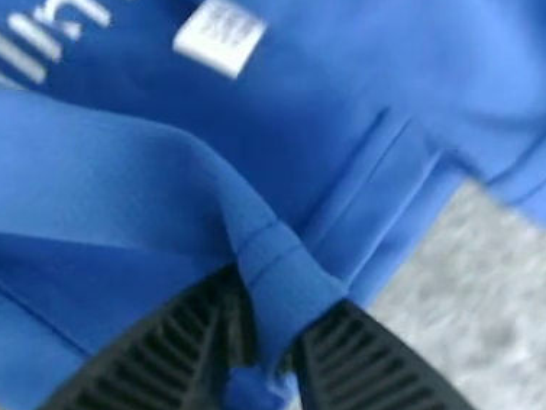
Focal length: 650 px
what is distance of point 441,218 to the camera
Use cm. 14.8
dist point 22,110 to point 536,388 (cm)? 11.9
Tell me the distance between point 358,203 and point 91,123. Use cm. 5.2
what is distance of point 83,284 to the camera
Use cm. 13.7
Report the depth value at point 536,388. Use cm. 14.2
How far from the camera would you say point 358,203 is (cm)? 13.0
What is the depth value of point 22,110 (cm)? 12.2
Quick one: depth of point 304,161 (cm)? 13.2
